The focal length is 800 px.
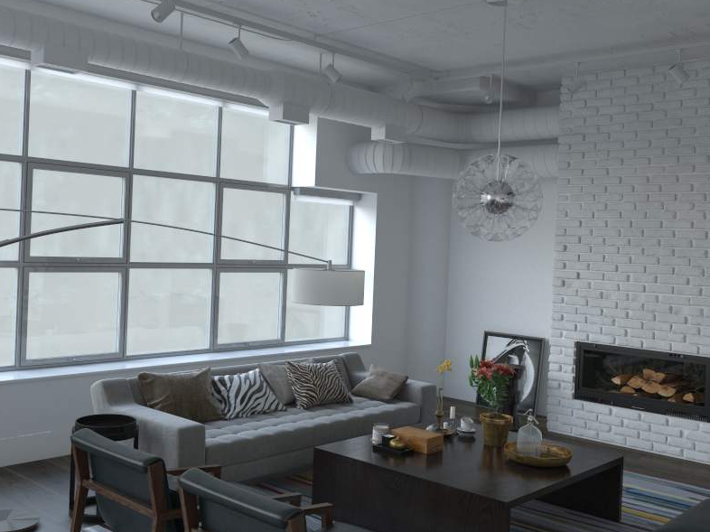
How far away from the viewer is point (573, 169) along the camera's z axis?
7.21 meters

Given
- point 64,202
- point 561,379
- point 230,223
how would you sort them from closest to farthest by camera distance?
1. point 561,379
2. point 64,202
3. point 230,223

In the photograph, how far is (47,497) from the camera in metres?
4.86

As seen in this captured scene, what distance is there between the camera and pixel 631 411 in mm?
6874

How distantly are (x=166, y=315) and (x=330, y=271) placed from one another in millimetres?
20941

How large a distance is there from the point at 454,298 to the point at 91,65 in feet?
14.9

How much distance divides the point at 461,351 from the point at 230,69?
4.22 meters

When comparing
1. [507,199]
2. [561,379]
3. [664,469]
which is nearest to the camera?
[507,199]

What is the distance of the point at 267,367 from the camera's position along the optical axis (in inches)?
237

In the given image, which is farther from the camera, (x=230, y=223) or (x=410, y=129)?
(x=230, y=223)

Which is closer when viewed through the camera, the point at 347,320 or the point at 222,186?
the point at 222,186

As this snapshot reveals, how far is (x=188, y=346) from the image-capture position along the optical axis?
2542 centimetres

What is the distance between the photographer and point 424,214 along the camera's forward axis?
28.6ft

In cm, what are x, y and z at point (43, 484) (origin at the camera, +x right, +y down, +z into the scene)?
(-200, 140, 509)

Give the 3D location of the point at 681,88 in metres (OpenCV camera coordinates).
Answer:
(2.65, -1.44, 6.61)

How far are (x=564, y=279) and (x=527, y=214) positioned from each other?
2.30m

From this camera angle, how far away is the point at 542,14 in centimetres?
542

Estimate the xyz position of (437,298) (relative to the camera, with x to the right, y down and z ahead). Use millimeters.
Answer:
(894, 351, 8744)

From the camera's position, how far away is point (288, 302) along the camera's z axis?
29602mm

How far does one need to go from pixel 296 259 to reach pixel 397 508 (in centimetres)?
2535

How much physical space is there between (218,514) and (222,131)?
25.0m

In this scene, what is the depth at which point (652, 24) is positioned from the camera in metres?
5.61
